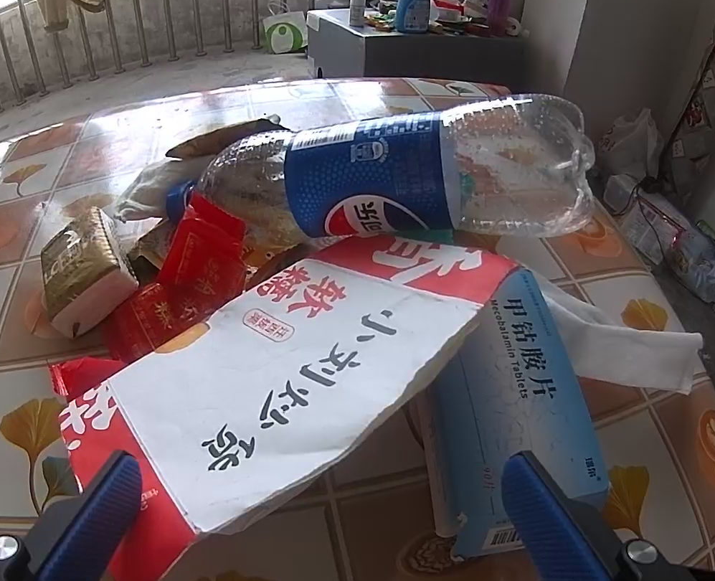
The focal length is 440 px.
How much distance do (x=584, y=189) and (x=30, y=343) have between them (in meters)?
0.318

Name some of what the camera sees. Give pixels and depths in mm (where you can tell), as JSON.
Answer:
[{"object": "torn red-and-white paper bag", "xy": [273, 370], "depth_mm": 149}, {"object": "gold-wrapped packet", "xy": [87, 270], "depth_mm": 216}, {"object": "clear Pepsi bottle", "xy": [409, 169]}]

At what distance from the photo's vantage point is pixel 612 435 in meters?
0.205

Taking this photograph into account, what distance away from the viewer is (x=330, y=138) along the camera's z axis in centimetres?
20.9

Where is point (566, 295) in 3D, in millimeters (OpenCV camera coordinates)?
(142, 1, 275)

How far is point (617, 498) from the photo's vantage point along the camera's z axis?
0.180m

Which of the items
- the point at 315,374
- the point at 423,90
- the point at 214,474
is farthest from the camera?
the point at 423,90

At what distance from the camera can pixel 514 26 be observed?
1112 millimetres

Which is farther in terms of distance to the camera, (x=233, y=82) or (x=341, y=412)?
(x=233, y=82)

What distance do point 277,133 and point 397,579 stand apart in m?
0.230

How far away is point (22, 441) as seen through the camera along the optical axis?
17.3cm

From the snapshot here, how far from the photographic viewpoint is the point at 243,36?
80.11 inches

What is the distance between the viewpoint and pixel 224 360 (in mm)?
159

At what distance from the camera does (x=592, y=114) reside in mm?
1235

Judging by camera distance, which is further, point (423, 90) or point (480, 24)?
point (480, 24)

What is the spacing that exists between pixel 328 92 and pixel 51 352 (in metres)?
0.399

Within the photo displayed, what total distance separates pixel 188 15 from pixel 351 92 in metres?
2.015

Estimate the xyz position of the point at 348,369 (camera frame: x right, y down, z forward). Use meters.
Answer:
(-0.003, 0.025, 0.141)
